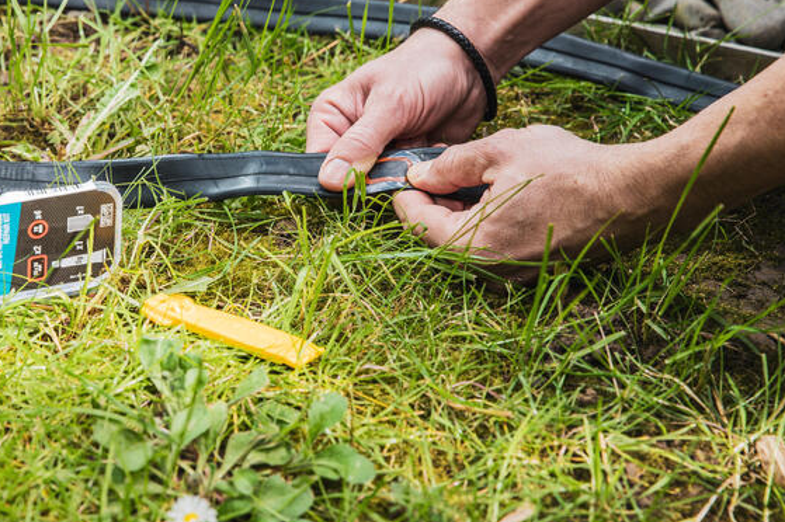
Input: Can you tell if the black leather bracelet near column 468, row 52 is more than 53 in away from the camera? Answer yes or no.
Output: no
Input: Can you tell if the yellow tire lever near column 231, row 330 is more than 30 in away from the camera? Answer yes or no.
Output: no
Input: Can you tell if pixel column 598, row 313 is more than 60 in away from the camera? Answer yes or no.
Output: no
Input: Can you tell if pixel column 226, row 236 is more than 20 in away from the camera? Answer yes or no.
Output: yes
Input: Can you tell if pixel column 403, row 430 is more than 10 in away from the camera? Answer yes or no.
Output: yes
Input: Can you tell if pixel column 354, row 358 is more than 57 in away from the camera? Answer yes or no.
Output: no
